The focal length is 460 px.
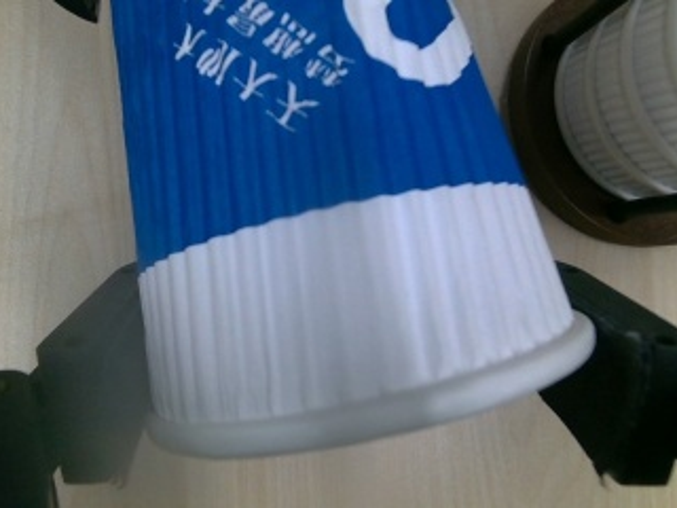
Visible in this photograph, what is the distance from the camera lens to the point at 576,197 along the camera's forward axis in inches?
6.75

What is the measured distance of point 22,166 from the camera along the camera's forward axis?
150 millimetres

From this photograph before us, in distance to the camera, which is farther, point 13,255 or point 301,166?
point 13,255

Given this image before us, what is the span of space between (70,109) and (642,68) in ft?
0.590

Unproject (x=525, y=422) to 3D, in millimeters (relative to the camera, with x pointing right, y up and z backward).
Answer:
(71, -64, -180)

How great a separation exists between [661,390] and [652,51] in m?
0.110

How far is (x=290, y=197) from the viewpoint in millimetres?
49

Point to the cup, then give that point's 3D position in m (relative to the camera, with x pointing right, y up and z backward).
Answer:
[328,212], at (-0.001, 0.004, -0.048)

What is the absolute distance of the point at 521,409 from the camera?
180mm

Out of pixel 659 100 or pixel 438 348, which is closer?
pixel 438 348

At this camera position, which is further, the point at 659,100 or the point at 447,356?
the point at 659,100

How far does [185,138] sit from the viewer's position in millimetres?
53

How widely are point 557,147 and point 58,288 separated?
0.603ft

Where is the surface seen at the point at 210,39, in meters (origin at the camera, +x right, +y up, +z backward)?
(-0.015, 0.025, -0.052)

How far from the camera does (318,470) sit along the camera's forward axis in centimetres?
16.6

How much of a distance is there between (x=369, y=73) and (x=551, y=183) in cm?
14.1

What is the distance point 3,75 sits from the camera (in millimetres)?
150

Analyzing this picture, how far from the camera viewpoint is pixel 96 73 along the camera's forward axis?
0.156m
